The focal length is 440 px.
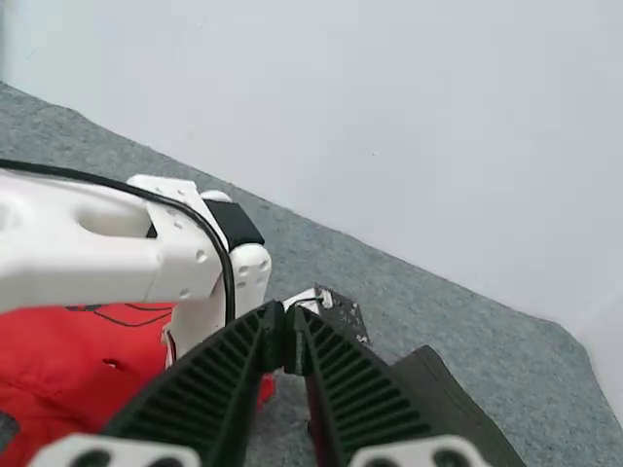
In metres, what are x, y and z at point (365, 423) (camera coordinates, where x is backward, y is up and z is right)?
(-0.086, -0.037, 0.009)

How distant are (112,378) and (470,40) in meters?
0.501

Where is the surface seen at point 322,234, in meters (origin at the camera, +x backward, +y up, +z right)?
(-0.627, -0.001, 0.002)

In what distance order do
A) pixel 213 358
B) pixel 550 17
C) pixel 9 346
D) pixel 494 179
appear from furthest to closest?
pixel 494 179 > pixel 550 17 > pixel 9 346 > pixel 213 358

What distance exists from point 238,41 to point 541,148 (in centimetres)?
40.4

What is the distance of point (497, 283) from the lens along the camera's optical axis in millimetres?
673

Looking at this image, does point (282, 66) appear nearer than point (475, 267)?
Yes

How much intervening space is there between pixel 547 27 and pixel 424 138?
0.179m

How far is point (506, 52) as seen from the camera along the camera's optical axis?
51.2cm

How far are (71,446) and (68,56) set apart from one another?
2.074 ft

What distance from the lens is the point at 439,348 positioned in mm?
533

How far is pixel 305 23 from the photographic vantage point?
1.710 feet

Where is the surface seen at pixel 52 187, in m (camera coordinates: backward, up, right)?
(-0.170, 0.018, -0.104)

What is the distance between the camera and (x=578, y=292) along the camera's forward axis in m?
0.669

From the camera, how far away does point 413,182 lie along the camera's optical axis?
603 mm

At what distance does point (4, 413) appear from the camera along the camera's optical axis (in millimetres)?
284

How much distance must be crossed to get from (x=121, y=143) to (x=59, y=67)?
12.1 centimetres

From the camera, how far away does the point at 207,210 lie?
213mm

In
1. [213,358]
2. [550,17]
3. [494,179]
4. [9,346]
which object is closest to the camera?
[213,358]

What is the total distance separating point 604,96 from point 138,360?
0.578 metres

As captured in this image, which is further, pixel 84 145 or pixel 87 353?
pixel 84 145

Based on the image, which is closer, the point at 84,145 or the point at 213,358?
the point at 213,358

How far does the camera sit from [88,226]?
0.580 ft
